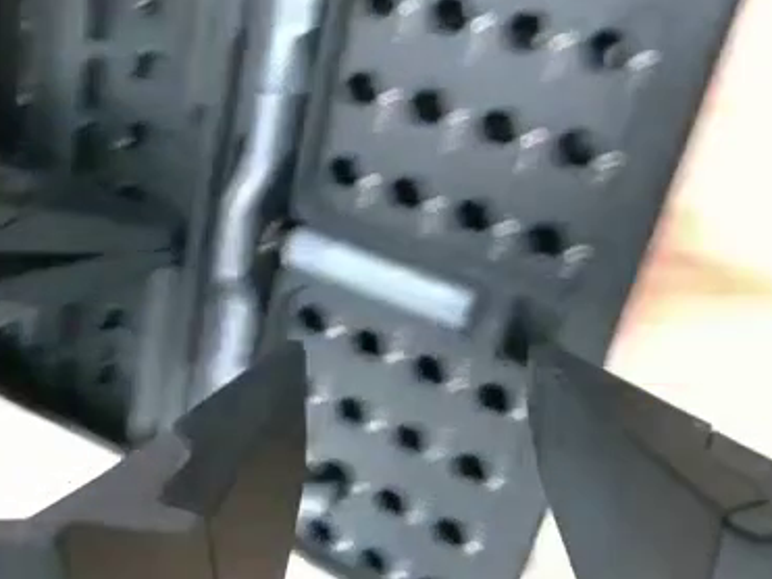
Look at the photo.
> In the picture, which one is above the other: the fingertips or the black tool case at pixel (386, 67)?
the black tool case at pixel (386, 67)
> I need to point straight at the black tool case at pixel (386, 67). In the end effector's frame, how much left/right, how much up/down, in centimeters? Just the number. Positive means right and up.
-0.7, 4.3
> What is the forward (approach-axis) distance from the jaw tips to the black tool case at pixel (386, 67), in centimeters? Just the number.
5.4
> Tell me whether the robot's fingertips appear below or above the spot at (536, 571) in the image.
above
